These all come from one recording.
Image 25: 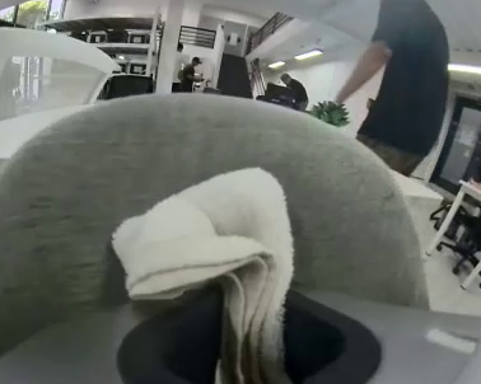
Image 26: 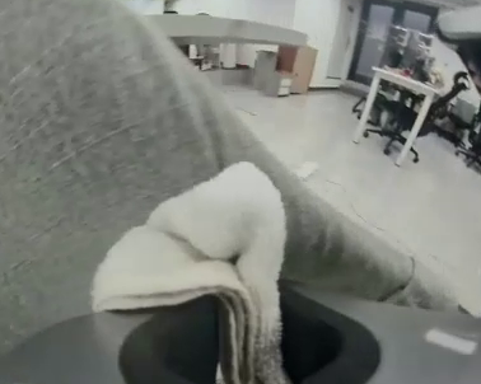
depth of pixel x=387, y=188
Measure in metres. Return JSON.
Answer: {"result_m": 1.29}
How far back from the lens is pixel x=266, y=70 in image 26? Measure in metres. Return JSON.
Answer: {"result_m": 2.95}
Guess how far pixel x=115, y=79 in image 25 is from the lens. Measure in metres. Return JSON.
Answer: {"result_m": 1.65}
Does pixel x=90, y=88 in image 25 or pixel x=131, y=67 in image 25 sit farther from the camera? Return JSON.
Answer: {"result": "pixel x=131, y=67 in image 25"}
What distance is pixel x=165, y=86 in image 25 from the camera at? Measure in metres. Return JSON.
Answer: {"result_m": 2.70}
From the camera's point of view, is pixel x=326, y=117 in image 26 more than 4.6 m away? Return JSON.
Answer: {"result": false}
